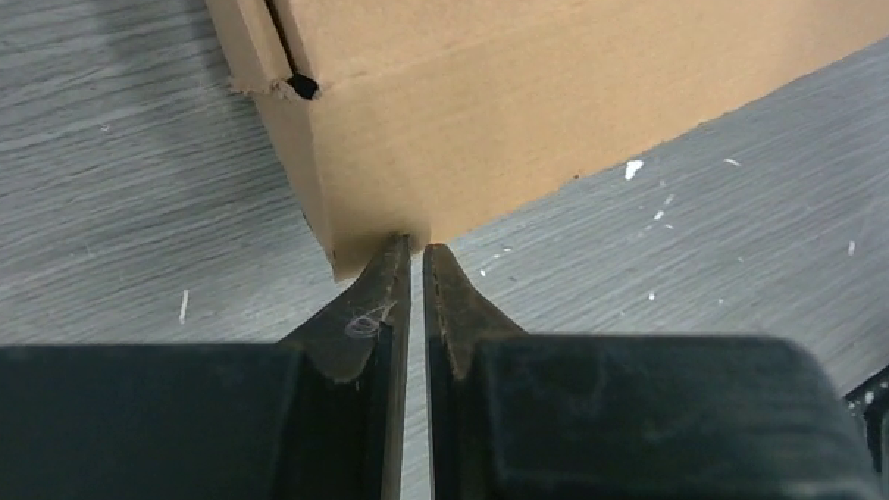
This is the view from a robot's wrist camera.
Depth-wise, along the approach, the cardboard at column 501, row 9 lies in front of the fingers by 1.2 inches.
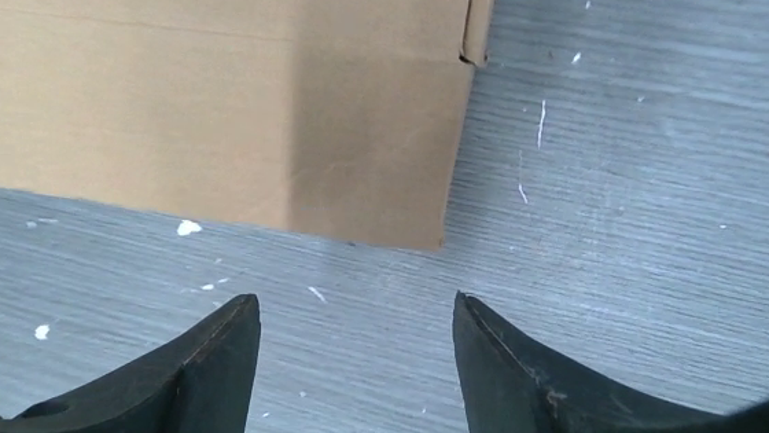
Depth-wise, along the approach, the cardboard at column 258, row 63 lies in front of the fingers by 1.8 inches.
